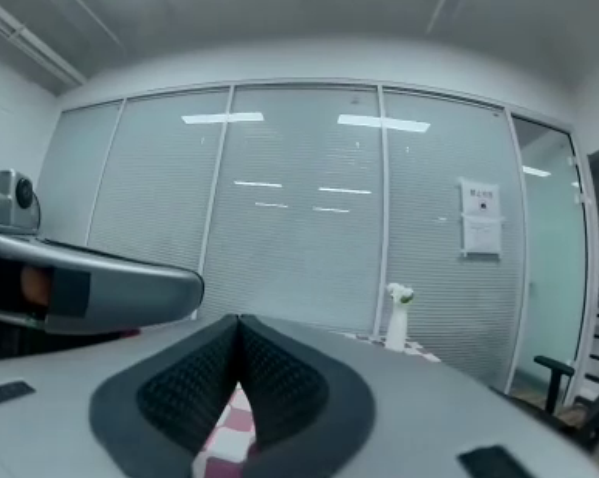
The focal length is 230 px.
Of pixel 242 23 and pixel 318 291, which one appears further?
pixel 242 23

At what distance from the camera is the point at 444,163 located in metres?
1.405

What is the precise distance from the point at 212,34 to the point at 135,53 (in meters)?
0.913

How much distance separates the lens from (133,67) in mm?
1531

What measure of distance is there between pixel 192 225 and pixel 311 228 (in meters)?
0.762

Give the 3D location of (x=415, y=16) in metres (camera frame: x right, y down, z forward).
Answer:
(1.129, -1.825, 1.444)

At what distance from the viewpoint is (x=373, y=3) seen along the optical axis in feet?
4.726

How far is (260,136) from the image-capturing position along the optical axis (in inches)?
56.82

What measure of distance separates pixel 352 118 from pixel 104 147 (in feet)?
6.713

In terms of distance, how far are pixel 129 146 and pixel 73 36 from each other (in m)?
1.944

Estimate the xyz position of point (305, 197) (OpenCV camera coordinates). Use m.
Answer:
(0.041, -0.251, 1.409)

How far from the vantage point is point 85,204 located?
1.430 metres

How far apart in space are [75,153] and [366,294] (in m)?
2.715

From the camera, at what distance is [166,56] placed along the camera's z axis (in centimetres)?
152.4

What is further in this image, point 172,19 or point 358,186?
point 172,19

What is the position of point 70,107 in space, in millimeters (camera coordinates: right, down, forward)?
(-2463, -1400, 1516)

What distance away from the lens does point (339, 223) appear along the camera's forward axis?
54.86 inches

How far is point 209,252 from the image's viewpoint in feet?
4.569

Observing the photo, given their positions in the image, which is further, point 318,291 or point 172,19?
point 172,19

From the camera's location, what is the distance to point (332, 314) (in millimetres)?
1357

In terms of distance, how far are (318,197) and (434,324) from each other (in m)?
1.030
